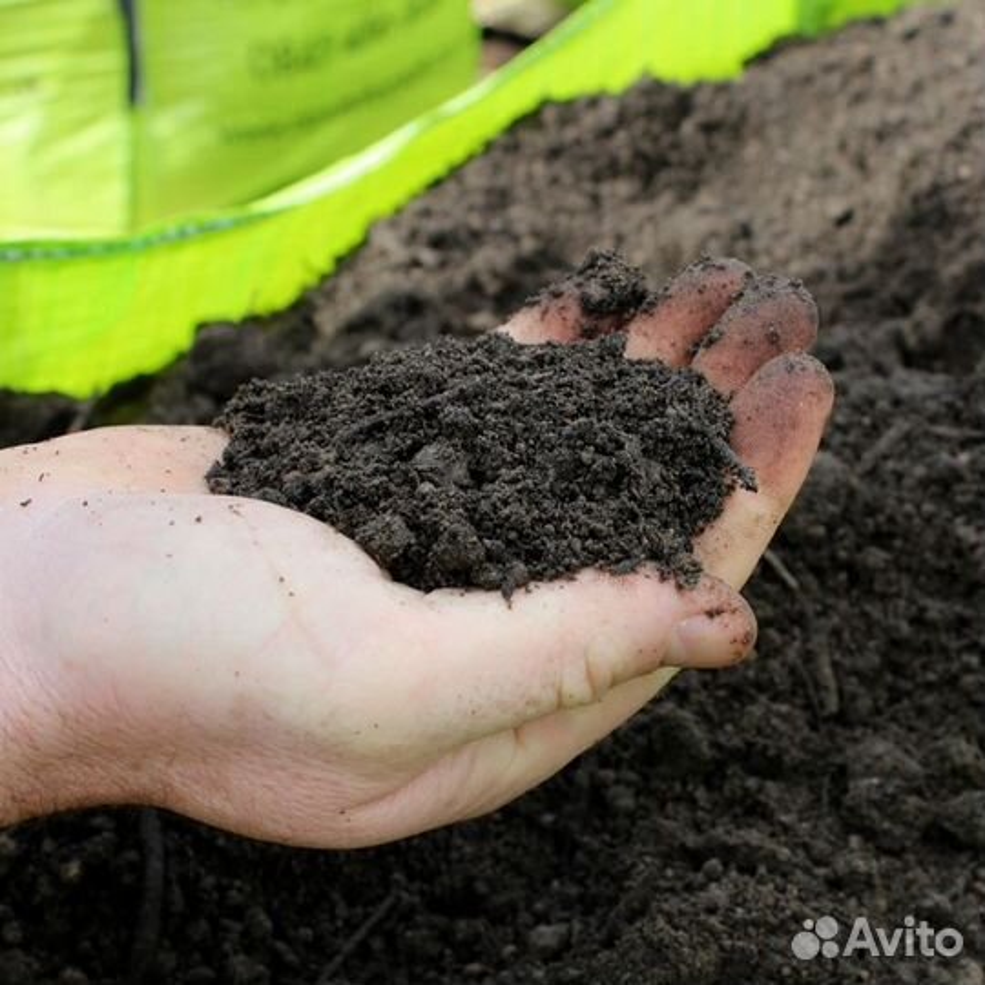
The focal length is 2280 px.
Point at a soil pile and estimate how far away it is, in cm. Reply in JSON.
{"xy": [491, 460], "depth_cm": 45.6}
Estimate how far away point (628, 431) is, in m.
0.464
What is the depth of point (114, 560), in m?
0.425
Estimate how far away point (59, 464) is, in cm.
47.8
